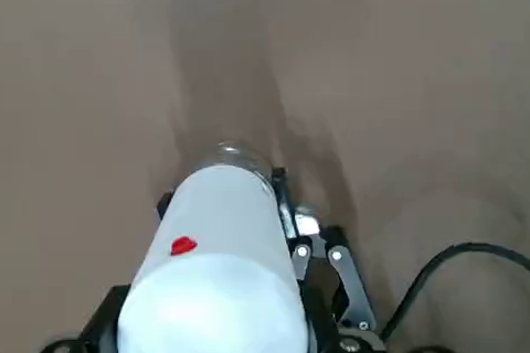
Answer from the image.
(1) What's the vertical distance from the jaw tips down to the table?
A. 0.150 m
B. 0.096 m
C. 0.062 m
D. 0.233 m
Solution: A. 0.150 m
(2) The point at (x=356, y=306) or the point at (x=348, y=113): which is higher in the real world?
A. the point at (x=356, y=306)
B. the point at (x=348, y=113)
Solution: A. the point at (x=356, y=306)
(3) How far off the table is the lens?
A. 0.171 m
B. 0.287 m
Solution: B. 0.287 m
